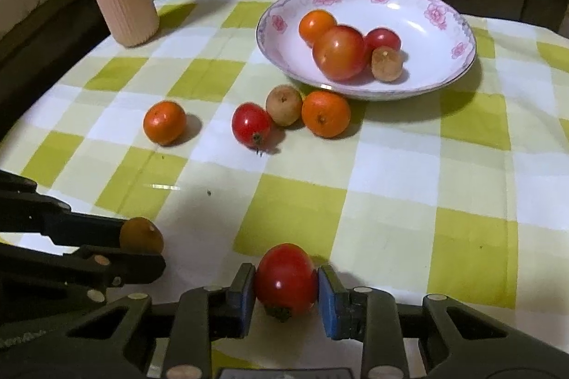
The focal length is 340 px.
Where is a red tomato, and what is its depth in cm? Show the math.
Pixel: (285, 279)
Opposite edges: (272, 248), (298, 313)
Size in the image = sqrt((298 - 272)^2 + (313 - 248)^2) = 70 px
Physical size ≈ 3.0 cm
Depth = focal length * physical size / size in the image = 340 * 3.0 / 70 = 14.6 cm
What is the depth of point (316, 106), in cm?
22.1
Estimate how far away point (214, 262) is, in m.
0.20
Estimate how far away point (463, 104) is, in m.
0.24
